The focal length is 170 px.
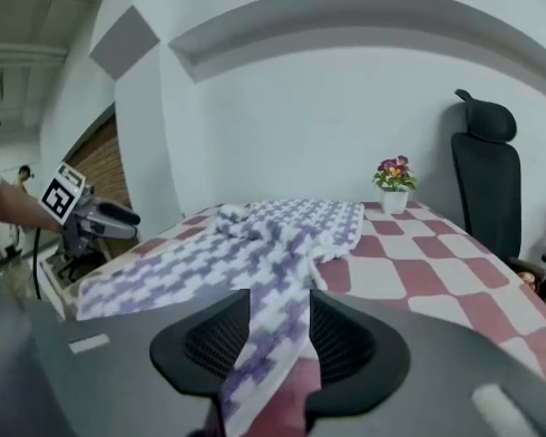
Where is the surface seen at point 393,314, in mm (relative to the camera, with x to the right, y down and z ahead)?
(59, 48, 66)

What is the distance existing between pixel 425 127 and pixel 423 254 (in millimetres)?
508

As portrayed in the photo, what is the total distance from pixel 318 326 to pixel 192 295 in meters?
0.184

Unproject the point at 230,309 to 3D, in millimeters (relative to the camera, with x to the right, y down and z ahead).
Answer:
(-24, 52, 89)

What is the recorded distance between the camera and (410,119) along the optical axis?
16.96 inches

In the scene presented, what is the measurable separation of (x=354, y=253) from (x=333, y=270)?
0.207 ft

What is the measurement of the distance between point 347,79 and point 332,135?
214 millimetres

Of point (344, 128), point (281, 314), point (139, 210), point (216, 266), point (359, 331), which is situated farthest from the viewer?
point (139, 210)

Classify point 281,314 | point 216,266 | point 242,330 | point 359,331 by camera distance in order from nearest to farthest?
point 359,331 → point 242,330 → point 281,314 → point 216,266

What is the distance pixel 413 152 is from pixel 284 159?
48.5 cm

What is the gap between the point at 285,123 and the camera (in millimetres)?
569

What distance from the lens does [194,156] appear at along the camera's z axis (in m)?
0.667

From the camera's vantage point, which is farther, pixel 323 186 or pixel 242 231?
pixel 323 186

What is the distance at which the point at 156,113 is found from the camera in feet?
1.652

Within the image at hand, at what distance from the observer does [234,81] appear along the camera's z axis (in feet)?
1.832

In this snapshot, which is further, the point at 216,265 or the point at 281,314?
the point at 216,265

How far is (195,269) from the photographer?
26.5 cm

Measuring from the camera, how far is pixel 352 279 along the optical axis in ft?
0.732

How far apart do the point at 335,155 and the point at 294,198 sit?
0.228 meters

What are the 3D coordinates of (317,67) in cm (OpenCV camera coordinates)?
(15.7, -54.2, 46.1)

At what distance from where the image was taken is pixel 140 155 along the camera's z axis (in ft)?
1.985

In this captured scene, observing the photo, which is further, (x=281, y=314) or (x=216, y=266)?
(x=216, y=266)

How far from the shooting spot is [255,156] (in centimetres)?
64.7
